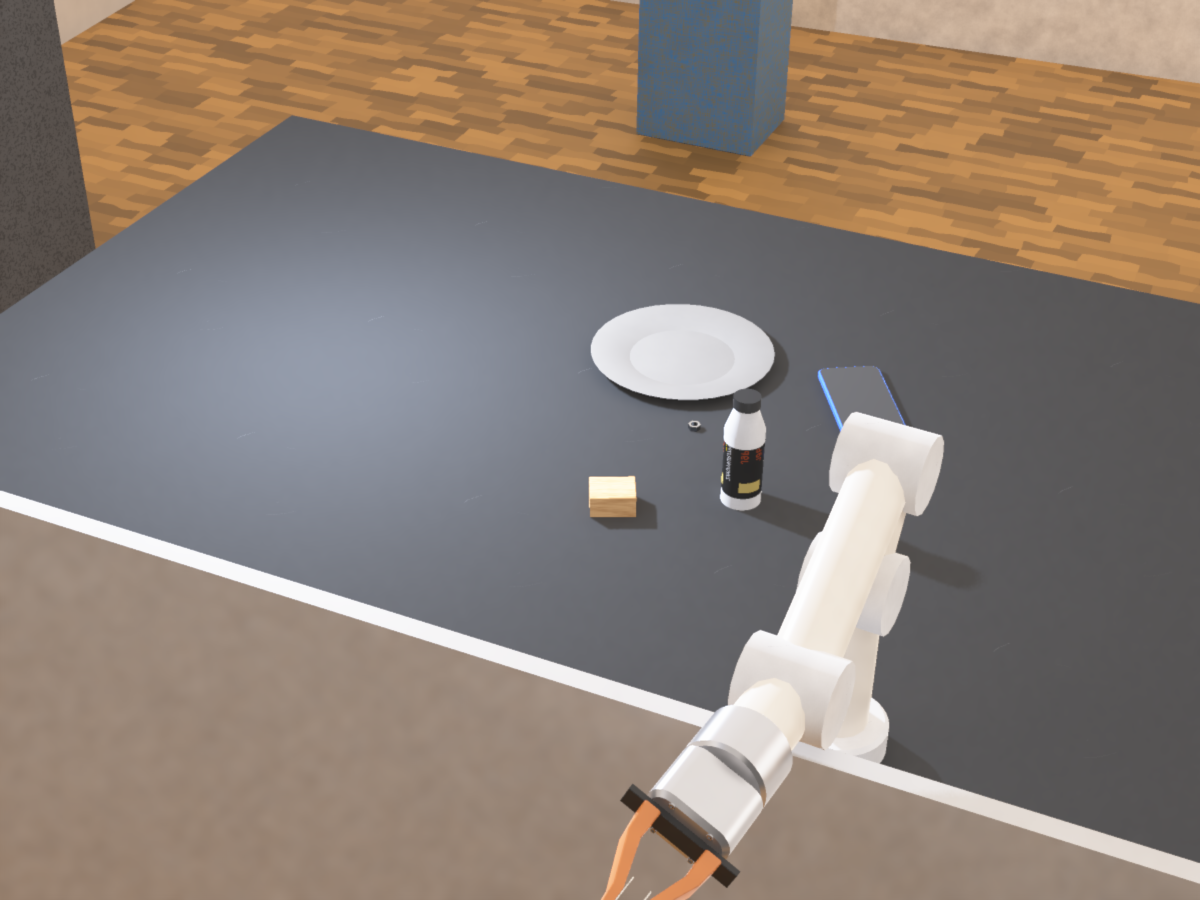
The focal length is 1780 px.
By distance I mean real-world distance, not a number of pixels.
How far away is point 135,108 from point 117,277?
282.8cm

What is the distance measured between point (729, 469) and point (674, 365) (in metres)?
0.297

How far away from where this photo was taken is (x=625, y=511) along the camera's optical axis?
76.76 inches

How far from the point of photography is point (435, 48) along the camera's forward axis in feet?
17.803

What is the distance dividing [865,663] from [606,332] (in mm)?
791

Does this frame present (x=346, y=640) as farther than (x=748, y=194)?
No

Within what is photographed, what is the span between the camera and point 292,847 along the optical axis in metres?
1.752

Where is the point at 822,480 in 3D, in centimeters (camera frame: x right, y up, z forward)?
(25.2, -3.4, 201.6)

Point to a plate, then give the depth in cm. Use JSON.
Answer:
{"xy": [682, 351], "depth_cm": 223.7}

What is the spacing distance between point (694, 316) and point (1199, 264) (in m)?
2.454

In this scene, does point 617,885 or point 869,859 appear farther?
point 869,859

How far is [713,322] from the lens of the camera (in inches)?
89.93

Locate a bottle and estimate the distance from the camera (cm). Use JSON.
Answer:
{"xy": [743, 452], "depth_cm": 192.4}

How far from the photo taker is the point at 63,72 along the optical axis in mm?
3686

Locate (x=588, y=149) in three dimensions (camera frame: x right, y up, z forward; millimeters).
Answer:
(-31, 816, 4842)

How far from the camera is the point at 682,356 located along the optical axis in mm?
2227

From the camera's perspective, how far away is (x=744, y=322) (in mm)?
2278

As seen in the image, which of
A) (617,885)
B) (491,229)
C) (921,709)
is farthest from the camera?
(491,229)

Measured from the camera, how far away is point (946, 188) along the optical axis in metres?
4.666
